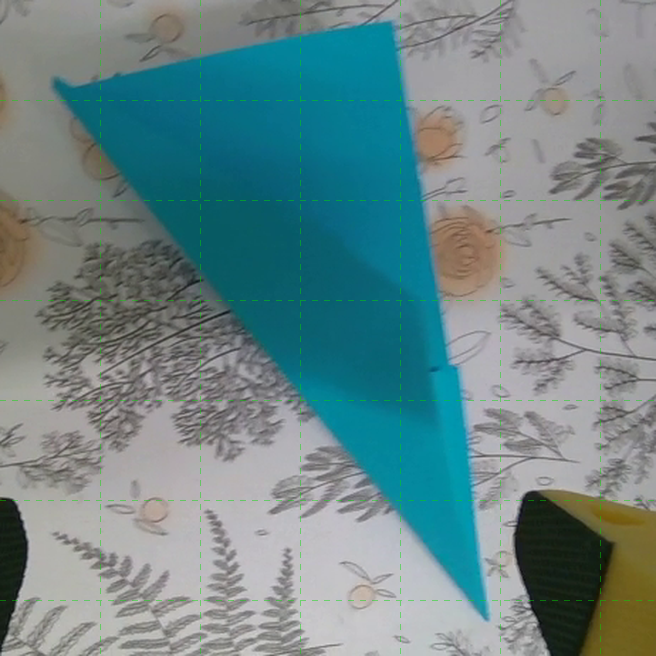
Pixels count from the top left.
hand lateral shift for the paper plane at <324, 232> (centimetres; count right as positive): 2
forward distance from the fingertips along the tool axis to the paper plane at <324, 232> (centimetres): 10
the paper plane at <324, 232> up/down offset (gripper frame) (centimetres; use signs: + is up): 2
